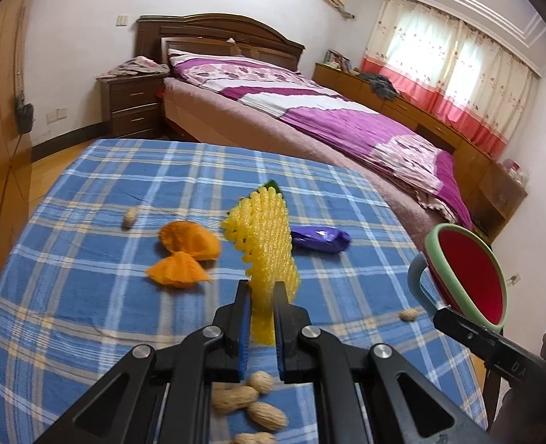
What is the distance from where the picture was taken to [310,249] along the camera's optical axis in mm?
264

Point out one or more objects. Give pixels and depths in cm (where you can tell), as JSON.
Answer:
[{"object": "table", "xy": [79, 280], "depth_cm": 15.2}, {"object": "yellow foam net", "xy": [264, 235]}]

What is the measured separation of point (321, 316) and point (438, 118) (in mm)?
3378

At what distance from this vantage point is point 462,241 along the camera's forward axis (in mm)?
378

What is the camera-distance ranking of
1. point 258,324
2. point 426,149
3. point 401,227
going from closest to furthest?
point 258,324, point 401,227, point 426,149

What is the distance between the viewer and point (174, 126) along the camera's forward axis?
4.517 feet

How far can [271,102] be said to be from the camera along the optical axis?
1031mm

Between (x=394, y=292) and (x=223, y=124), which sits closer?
(x=394, y=292)

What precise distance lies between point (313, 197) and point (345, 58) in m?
3.645

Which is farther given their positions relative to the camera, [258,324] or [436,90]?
[436,90]

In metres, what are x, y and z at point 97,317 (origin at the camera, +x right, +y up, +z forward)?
(-0.143, -0.078, 0.137)

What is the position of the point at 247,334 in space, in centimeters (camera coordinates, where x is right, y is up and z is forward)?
(-1.0, -4.6, 8.6)

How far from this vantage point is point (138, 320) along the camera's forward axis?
0.151 m

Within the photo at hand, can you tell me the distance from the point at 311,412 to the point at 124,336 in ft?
0.515

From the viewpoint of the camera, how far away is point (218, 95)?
3.660 feet

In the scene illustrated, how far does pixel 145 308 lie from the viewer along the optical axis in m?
0.160

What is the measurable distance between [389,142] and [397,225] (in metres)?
0.879

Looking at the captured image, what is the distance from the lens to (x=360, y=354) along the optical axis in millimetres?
67
